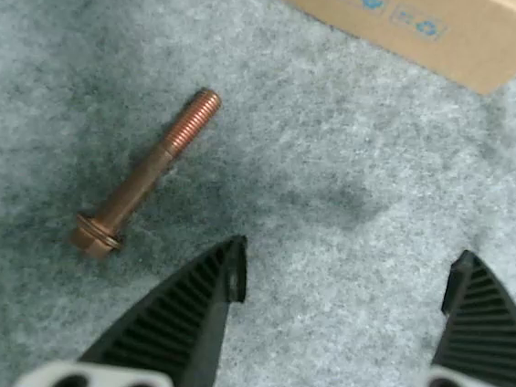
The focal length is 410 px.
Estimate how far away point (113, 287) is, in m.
0.15
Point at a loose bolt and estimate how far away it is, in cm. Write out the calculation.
Pixel: (143, 175)
Endpoints: (81, 248), (219, 106)
Size in the image = √((219 - 81)² + (248 - 106)²) = 198 px
Real size ≈ 7.2 cm
Depth = focal length · real size / size in the image = 410 · 7.2 / 198 = 14.9 cm
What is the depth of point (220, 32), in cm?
17.0
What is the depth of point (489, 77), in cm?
15.9
